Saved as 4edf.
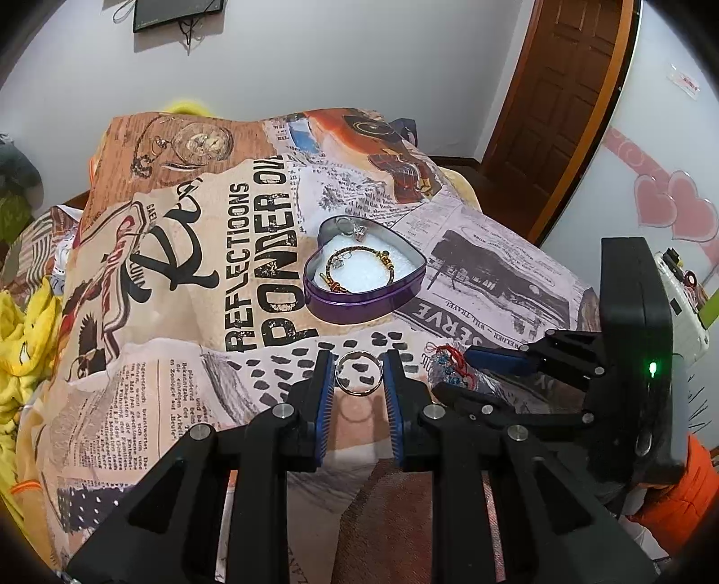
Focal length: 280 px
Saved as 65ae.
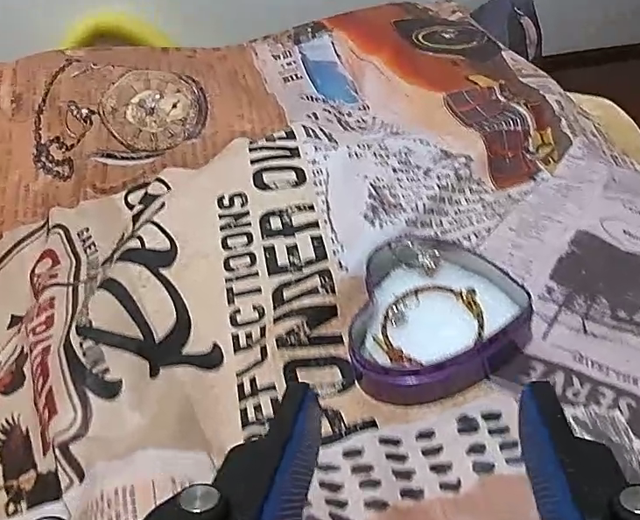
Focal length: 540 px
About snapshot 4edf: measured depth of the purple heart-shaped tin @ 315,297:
0.20 meters
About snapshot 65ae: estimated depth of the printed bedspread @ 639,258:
0.31 meters
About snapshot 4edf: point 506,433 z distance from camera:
0.07 meters
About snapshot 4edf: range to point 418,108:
1.46 meters
